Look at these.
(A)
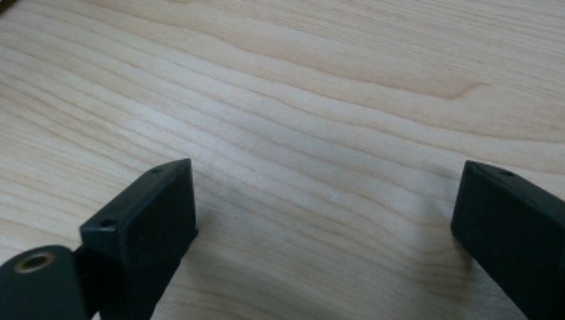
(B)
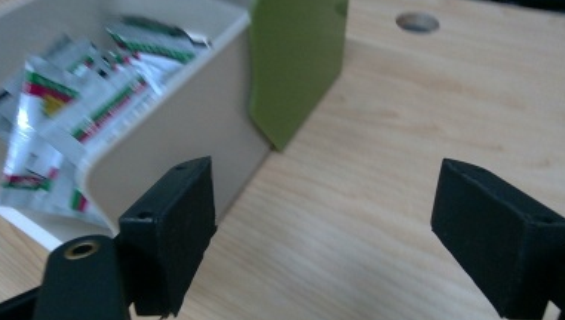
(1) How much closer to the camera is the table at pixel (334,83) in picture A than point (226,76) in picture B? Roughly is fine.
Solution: 0.03 m
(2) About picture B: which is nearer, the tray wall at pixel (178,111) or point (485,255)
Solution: point (485,255)
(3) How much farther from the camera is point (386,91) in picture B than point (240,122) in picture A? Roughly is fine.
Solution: 0.18 m
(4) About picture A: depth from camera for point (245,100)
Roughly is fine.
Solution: 0.13 m
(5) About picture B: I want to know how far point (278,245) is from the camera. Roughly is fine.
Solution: 0.21 m
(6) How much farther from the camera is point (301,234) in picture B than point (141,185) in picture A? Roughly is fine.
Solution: 0.14 m
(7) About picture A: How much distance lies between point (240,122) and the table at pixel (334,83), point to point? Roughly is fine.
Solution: 0.04 m
